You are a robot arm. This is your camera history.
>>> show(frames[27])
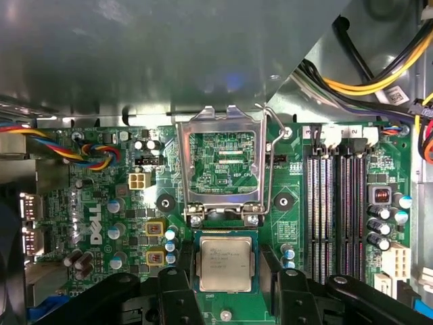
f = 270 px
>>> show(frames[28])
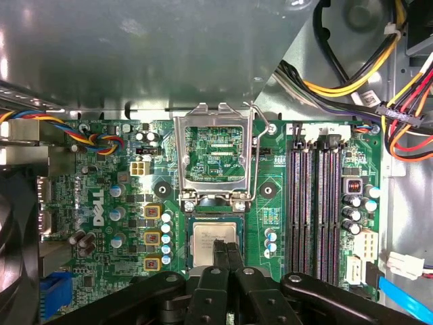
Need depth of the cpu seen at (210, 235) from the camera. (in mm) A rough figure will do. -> The cpu seen at (210, 235) sits about 184 millimetres away.
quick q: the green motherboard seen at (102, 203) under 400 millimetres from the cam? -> Yes
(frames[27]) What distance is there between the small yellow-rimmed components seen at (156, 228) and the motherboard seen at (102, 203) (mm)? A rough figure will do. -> 40 millimetres
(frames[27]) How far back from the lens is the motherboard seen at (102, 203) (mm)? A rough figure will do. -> Close to 173 millimetres.
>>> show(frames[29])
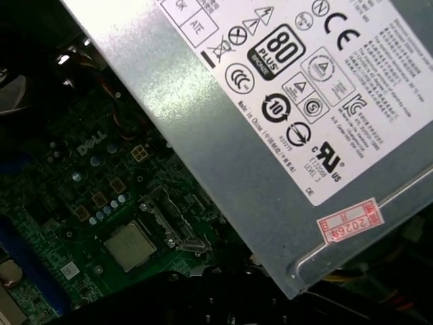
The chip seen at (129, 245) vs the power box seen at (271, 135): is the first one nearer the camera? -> No
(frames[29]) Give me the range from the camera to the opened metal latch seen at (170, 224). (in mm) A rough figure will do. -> The camera is 213 millimetres from the opened metal latch seen at (170, 224).
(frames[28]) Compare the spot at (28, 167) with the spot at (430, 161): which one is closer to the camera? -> The nearer one is the spot at (28, 167).
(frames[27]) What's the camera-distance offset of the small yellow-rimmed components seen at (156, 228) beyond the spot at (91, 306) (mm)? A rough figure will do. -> 80 millimetres farther.
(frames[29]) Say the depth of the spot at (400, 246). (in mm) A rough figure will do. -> 203 millimetres from the camera.
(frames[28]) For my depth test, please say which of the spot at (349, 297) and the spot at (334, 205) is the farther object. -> the spot at (334, 205)
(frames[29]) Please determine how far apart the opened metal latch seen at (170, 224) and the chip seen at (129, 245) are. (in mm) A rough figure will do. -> Close to 36 millimetres.
